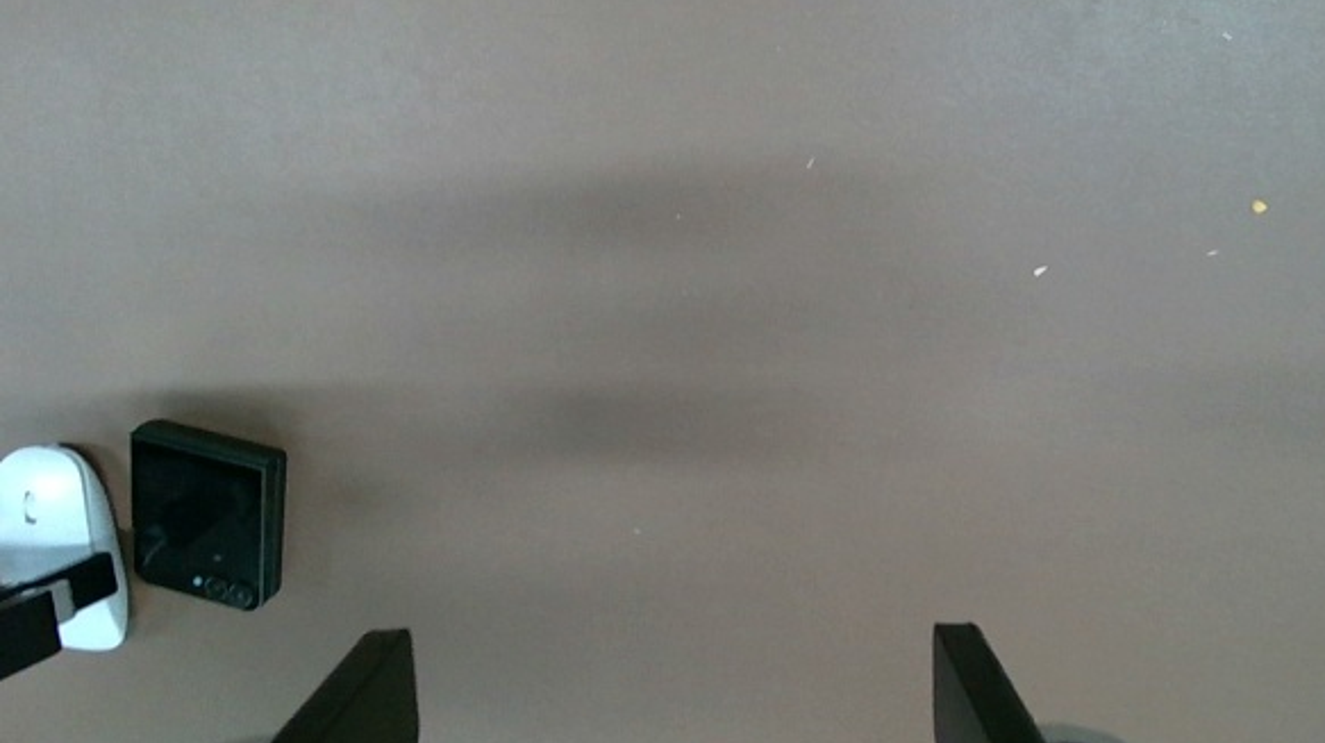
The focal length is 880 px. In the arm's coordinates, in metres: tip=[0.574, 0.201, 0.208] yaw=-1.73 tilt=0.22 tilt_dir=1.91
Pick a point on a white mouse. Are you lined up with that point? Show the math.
White mouse: at (57, 521)
Where the gripper would land: (798, 355)
Error right in the image: about -0.362 m
Error up in the image: about -0.092 m
Image right, in the arm's axes = (cos(yaw), sin(yaw)) = (cos(-1.73), sin(-1.73)) = (-0.159, -0.987)
Image up, in the arm's axes = (-sin(yaw), cos(yaw)) = (0.987, -0.159)
Move = error right * image right + error up * image up = -0.362 * (-0.159, -0.987) + (-0.092) * (0.987, -0.159) = (-0.033, 0.372) m
Goal = tip + move = (0.574, 0.201) + (-0.033, 0.372) = (0.541, 0.573) m
Length of the move = sqrt((-0.033)^2 + 0.372^2) = 0.373 m
Lined up (within 0.02 m)? 0.373 >= 0.02, so no
